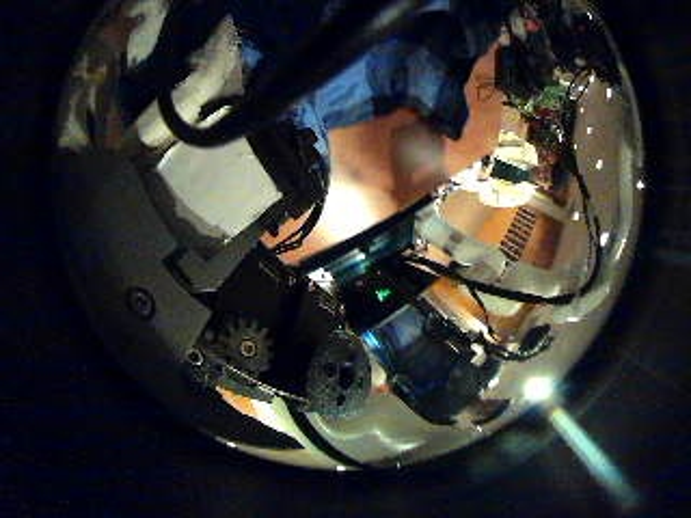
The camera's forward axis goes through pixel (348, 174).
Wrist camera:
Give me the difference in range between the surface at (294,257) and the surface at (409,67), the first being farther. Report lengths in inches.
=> 2.0
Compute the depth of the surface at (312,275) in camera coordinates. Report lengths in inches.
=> 15.1
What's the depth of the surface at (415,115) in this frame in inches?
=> 12.0
